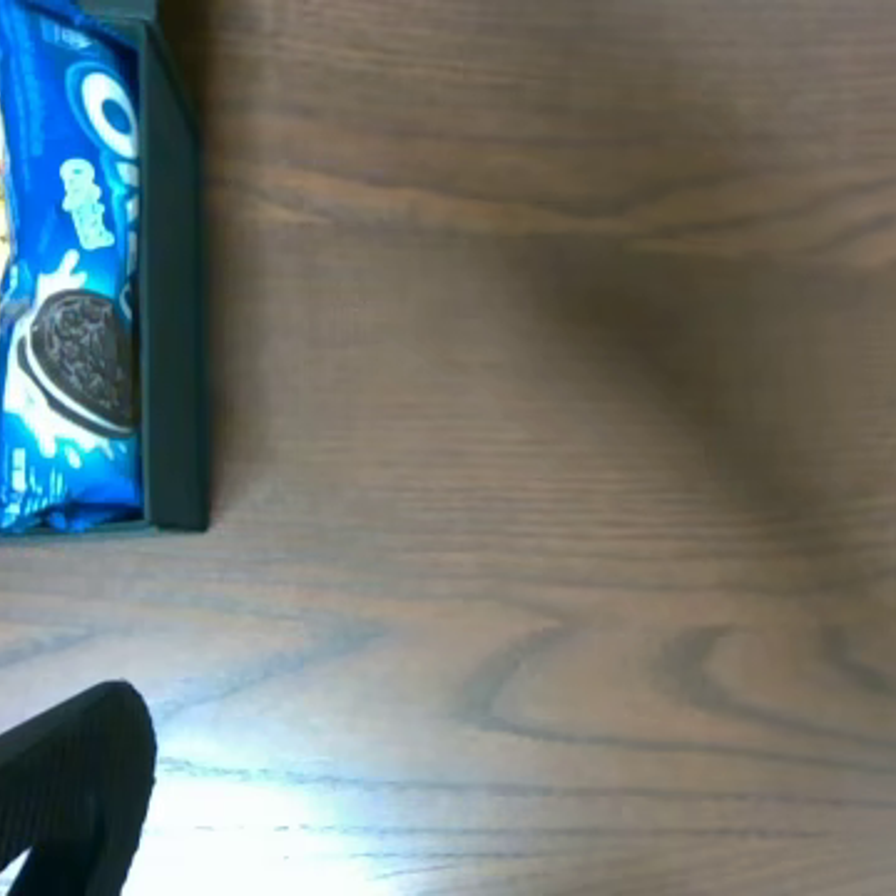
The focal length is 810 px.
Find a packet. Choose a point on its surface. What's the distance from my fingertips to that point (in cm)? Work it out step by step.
Where the fingertips would meet: pixel (533, 740), depth ≈ 9.5 cm
Packet: pixel (63, 434), depth ≈ 24.1 cm
Forward = object depth - fingertip depth = 24.1 - 9.5 = 14.6 cm
Right of the fingertips ≈ -14.1 cm
Down from the fingertips ≈ -3.8 cm
Distance = √(forward² + right² + down²) = √(14.6² + (-14.1)² + (-3.8)²) = 20.6 cm
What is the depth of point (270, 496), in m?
0.347
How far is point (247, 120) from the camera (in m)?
0.366
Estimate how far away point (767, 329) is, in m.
0.401
